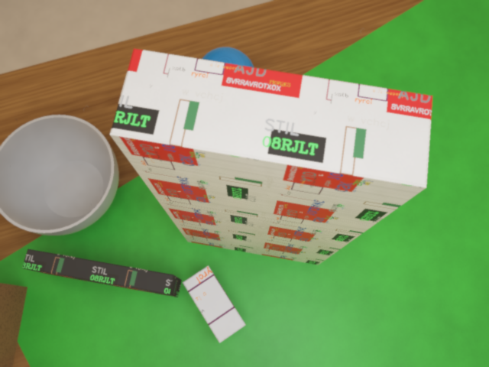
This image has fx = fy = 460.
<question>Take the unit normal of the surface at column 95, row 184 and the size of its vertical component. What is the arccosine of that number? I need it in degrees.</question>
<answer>about 0 degrees</answer>
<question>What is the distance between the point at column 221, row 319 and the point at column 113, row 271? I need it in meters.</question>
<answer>about 0.092m</answer>
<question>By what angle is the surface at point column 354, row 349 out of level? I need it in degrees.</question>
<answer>about 0 degrees</answer>
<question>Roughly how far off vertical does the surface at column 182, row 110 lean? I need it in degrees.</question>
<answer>about 90 degrees</answer>
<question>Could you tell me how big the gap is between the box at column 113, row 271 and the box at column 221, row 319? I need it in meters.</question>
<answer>about 0.007m</answer>
